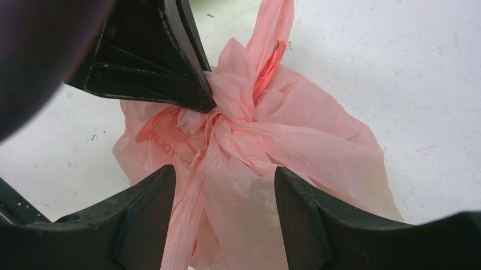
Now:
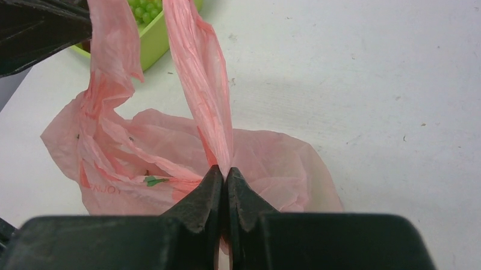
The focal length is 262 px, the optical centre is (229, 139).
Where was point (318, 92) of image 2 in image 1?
[392, 83]
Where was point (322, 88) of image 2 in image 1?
[397, 79]
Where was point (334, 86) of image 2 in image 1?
[412, 80]
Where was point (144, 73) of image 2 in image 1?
hidden
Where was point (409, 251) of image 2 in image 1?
on the gripper
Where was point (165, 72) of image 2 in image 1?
[204, 12]
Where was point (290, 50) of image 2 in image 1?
[365, 25]
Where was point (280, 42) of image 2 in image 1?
[354, 12]
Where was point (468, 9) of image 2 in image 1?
out of view
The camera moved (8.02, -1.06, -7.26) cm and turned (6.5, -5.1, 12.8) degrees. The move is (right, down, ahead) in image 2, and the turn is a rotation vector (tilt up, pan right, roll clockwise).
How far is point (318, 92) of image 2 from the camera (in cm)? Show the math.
Match in image 1: (392, 83)
Lens distortion: small
With the camera's turn undone = (392, 83) rotated by (-6.5, 5.1, -12.8) degrees = (407, 73)
Disparity in x = 407 - 318 = 89 px
Pixels from centre = 407 - 229 = 178 px
Depth = (focal length × move right - pixels from centre × move ahead) / disparity = (262 × 8.02 - 178 × (-7.26)) / 89 = (2101.24 - (-1292.28)) / 89 = 3393.52 / 89 = 38.1 cm
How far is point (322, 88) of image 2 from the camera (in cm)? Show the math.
Match in image 1: (397, 79)
Lens distortion: small
With the camera's turn undone = (397, 79) rotated by (-6.5, 5.1, -12.8) degrees = (411, 68)
Disparity in x = 411 - 322 = 89 px
Pixels from centre = 411 - 229 = 182 px
Depth = (focal length × move right - pixels from centre × move ahead) / disparity = (262 × 8.02 - 182 × (-7.26)) / 89 = (2101.24 - (-1321.32)) / 89 = 3422.56 / 89 = 38.5 cm
